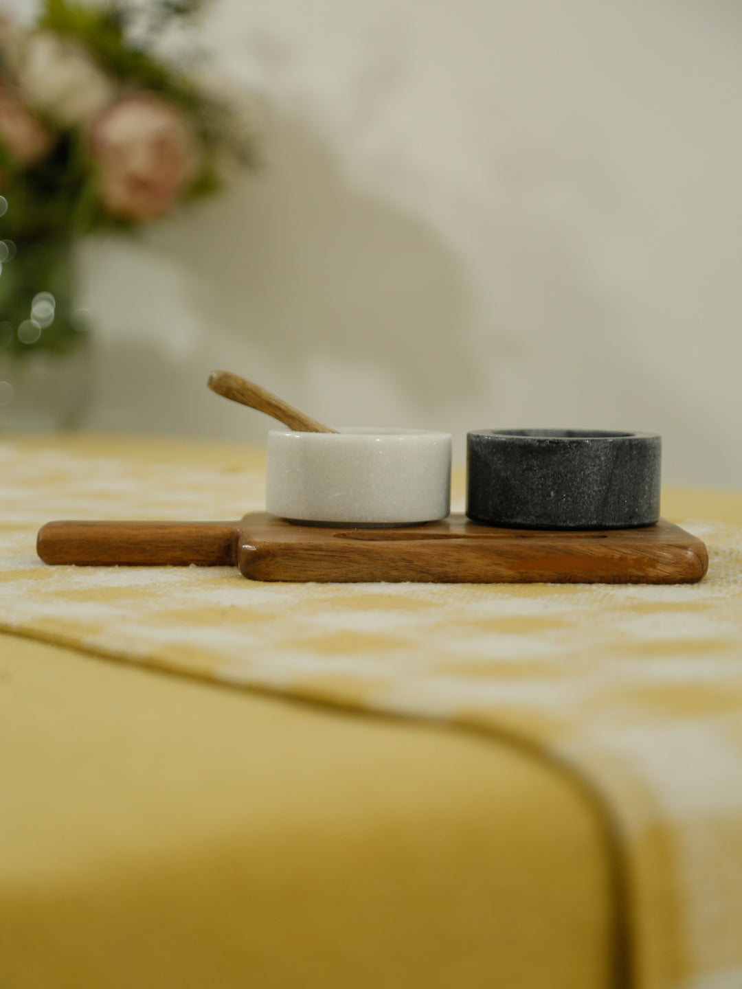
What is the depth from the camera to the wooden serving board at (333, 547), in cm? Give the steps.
Edges: (37, 542), (709, 555)
Real size across the line of sight ~ 36.8 cm
Apparent size = sqrt((709 - 37)**2 + (555 - 542)**2) = 672 px
Focal length ~ 1060 px
Distance = focal length * real size / apparent size = 1060 * 36.8 / 672 = 58.0 cm
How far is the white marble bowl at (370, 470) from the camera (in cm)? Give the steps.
Edges: (265, 472), (451, 479)
Real size across the line of sight ~ 11.1 cm
Apparent size = sqrt((451 - 265)**2 + (479 - 472)**2) = 186 px
Distance = focal length * real size / apparent size = 1060 * 11.1 / 186 = 63.3 cm
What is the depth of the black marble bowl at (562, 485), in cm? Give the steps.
Edges: (466, 478), (660, 481)
Real size across the line of sight ~ 11.6 cm
Apparent size = sqrt((660 - 466)**2 + (481 - 478)**2) = 194 px
Distance = focal length * real size / apparent size = 1060 * 11.6 / 194 = 63.4 cm
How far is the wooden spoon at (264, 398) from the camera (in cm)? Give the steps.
Edges: (210, 373), (334, 432)
Real size across the line of sight ~ 8.8 cm
Apparent size = sqrt((334 - 210)**2 + (432 - 373)**2) = 137 px
Distance = focal length * real size / apparent size = 1060 * 8.8 / 137 = 68.1 cm
